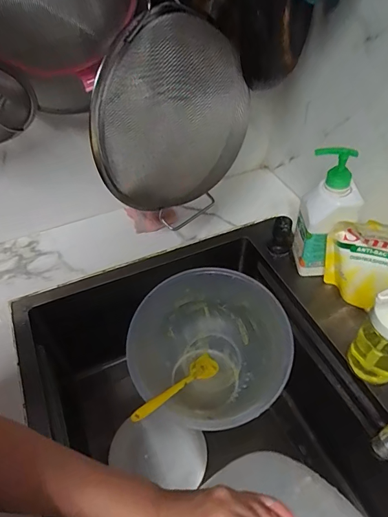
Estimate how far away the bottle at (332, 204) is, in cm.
53.3
